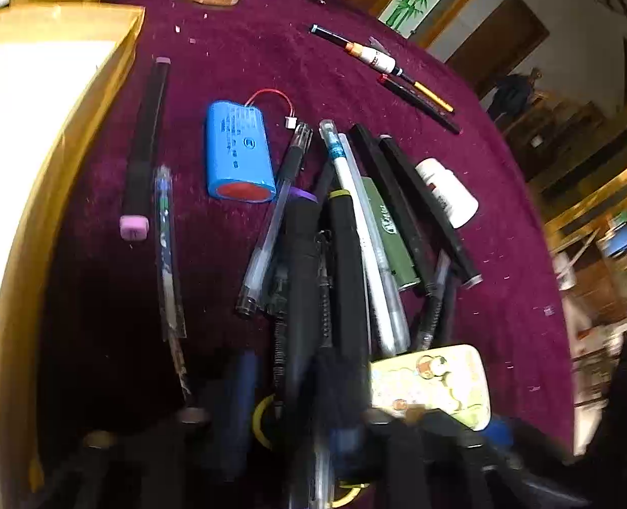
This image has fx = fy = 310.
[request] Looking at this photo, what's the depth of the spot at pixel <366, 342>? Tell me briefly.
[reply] Around 13.0 cm.
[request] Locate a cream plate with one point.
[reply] I don't see any cream plate in this image.
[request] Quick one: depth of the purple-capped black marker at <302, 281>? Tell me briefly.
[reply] Around 13.2 cm.
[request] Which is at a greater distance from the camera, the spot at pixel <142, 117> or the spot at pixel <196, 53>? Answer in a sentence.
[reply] I think the spot at pixel <196, 53>.
